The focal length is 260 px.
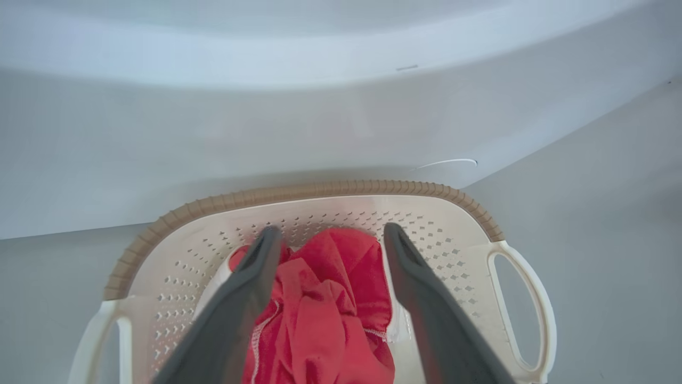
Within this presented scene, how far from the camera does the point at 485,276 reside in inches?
8.47

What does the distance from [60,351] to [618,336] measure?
76.8cm

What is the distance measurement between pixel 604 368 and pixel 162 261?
2.053ft

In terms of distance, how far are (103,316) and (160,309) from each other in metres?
0.057

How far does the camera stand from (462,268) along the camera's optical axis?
230 mm

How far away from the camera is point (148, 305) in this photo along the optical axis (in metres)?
0.189

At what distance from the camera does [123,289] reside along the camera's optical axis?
0.536 feet

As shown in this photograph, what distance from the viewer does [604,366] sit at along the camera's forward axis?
0.380 m

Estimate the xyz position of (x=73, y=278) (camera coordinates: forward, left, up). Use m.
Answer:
(0.254, 0.273, -0.095)

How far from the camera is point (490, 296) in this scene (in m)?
0.214

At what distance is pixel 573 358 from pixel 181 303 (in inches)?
21.38

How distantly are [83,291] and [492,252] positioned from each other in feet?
1.286

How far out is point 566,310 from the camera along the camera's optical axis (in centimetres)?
39.9

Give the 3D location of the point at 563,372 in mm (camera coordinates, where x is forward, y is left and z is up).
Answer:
(364, -335, -276)

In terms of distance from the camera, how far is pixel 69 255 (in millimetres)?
256

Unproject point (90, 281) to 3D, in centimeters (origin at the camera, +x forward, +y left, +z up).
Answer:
(25.8, 25.8, -9.9)

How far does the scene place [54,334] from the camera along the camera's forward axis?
0.241 metres

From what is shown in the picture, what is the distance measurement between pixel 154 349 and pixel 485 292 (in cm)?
27.1
